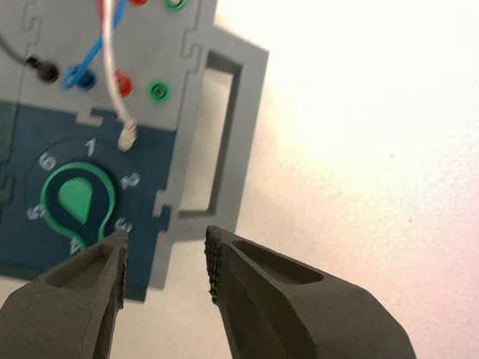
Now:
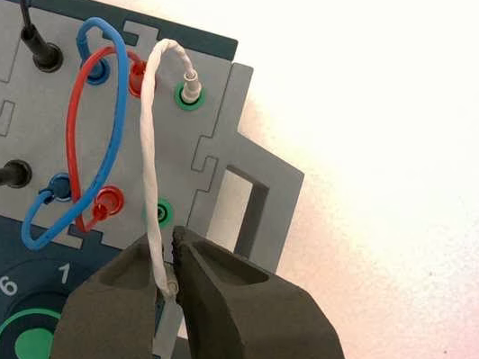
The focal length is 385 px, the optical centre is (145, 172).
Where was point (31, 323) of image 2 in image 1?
[72, 174]
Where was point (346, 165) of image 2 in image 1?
[312, 71]
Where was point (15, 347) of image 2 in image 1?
[60, 195]
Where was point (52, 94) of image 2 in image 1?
[69, 9]
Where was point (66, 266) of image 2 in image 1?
[91, 141]
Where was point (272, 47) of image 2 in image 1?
out of view
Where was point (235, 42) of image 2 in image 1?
out of view
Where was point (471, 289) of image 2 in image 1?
[426, 166]
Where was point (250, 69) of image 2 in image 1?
out of view
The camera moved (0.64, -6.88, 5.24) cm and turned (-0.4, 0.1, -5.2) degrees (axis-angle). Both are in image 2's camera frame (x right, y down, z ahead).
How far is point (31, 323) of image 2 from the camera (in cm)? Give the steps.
Match in image 1: (72, 174)
Lens distortion: small
Corrected for the turn = (72, 174) rotated by (0.4, -0.1, 5.2) degrees = (72, 165)
Disparity in y = 165 − 323 = -158 px
Pixels from centre = 165 − 172 = -7 px
Depth = (focal length × move down − pixels from centre × move ahead) ÷ disparity = (385 × (-6.88) − (-7) × 5.24) ÷ (-158) = (-2648.8 − (-36.68)) ÷ (-158) = -2612.12 ÷ (-158) = 16.5 cm
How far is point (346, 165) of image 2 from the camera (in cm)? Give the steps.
Match in image 1: (312, 71)
Lens distortion: small
Corrected for the turn = (312, 71) rotated by (0.4, -0.1, 5.2) degrees = (320, 84)
Disparity in y = 84 − 165 = -81 px
Pixels from centre = 84 − 172 = -88 px
Depth = (focal length × move down − pixels from centre × move ahead) ÷ disparity = (385 × (-6.88) − (-88) × 5.24) ÷ (-81) = (-2648.8 − (-461.12)) ÷ (-81) = -2187.68 ÷ (-81) = 27.0 cm
